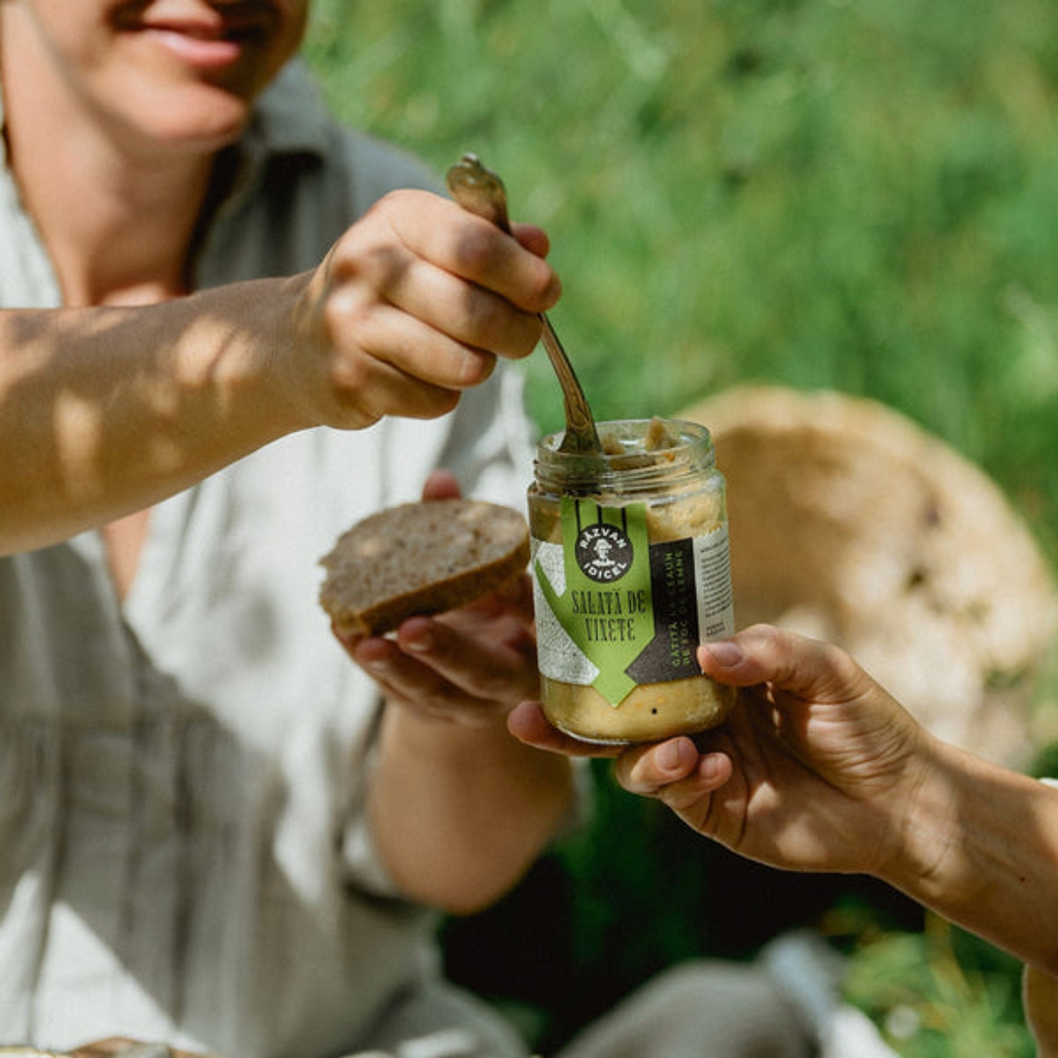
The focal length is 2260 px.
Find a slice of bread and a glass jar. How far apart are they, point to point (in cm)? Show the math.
Slice of bread: pixel (420, 561), depth ≈ 99.0 cm
Glass jar: pixel (632, 581), depth ≈ 79.6 cm
Difference in the image plane ≈ 8.4 cm
Depth difference = 99.0 − 79.6 = 19.4 cm
Straight-line distance = √(difference in the image plane² + depth difference²) = √(8.4² + 19.4²) = 21.1 cm
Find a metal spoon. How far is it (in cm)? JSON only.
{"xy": [494, 210], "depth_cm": 77.4}
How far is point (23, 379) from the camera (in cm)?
84.5
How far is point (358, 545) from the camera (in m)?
1.019
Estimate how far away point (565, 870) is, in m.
1.456
